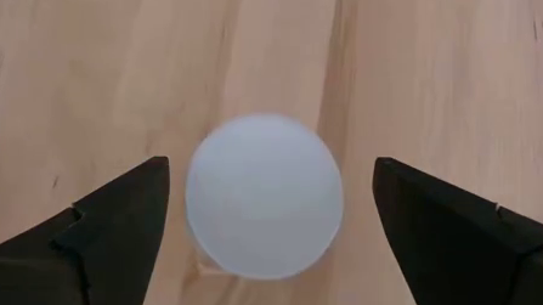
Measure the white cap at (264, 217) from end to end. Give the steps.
Actual size ≈ 4.4 cm
Opposite edges: (264, 114), (264, 278)
Size in the image = 278 − 114 = 164 px
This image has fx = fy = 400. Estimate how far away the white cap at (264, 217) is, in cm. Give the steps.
Distance from the camera = focal length × actual size / size in the image = 400 × 4.4 / 164 = 10.7 cm
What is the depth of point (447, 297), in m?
0.08
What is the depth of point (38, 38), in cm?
17.7
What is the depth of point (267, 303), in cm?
16.3
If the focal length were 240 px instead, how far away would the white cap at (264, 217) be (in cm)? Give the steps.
Distance from the camera = focal length × actual size / size in the image = 240 × 4.4 / 164 = 6.4 cm
